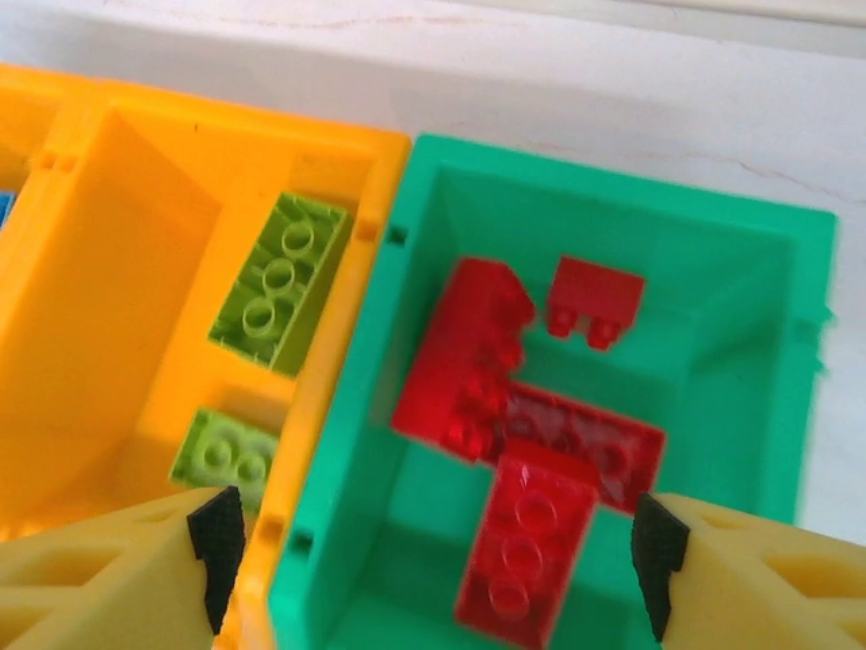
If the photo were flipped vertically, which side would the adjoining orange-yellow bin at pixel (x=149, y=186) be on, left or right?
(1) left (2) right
1
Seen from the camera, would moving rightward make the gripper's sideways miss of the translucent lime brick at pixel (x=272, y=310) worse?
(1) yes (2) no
1
